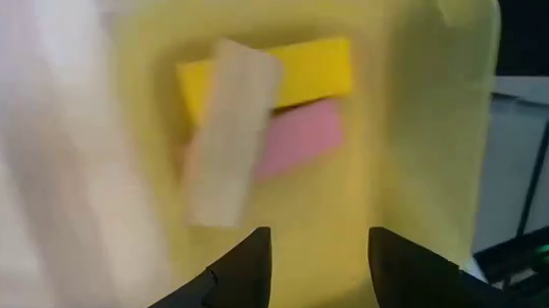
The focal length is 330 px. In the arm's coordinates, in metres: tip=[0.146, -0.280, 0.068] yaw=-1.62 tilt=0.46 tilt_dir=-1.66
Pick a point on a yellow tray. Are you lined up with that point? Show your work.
Yellow tray: at (397, 182)
Where the gripper would land: (253, 187)
Error right in the picture ≈ 0.082 m
Error up in the picture ≈ -0.008 m
Picture right, in the arm's axes = (cos(yaw), sin(yaw)) = (cos(-1.62), sin(-1.62)) = (-0.049, -0.999)
Picture up, in the arm's axes = (-sin(yaw), cos(yaw)) = (0.999, -0.049)
Move = error right · picture right + error up · picture up = 0.082 · (-0.049, -0.999) + (-0.008) · (0.999, -0.049) = (-0.012, -0.082) m
Goal = tip + move = (0.146, -0.280) + (-0.012, -0.082) = (0.134, -0.362) m
Distance to move = √((-0.012)² + (-0.082)²) = 0.083 m
Lined up (within 0.02 m)? 0.083 ≥ 0.02, so no
